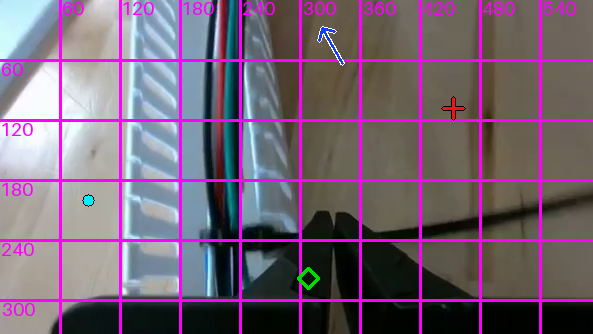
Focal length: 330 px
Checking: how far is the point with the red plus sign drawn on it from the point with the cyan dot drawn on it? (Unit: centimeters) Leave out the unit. 18.3
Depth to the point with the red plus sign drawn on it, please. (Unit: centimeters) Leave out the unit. 14.5
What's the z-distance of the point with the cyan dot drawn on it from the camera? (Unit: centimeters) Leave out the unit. 17.1
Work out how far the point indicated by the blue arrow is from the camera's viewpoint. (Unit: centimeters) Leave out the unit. 17.4
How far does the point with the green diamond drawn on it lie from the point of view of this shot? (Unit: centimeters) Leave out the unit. 6.4
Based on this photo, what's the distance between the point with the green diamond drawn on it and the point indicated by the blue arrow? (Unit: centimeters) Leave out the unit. 14.5
